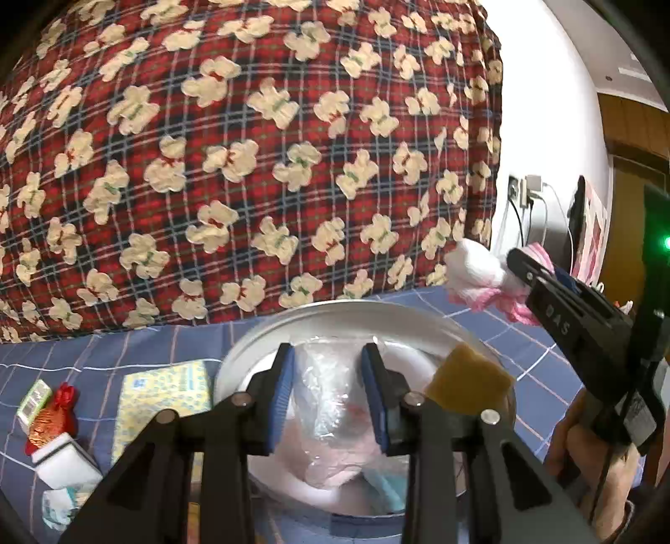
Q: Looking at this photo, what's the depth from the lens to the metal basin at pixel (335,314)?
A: around 13.0 inches
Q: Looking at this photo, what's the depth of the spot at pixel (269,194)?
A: around 13.5 inches
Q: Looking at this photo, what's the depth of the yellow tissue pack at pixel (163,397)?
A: around 6.6 inches
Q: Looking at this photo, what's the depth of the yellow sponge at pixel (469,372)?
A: around 6.7 inches
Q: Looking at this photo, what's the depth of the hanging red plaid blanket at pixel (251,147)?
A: around 11.8 inches
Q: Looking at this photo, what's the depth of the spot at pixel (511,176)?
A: around 21.8 inches
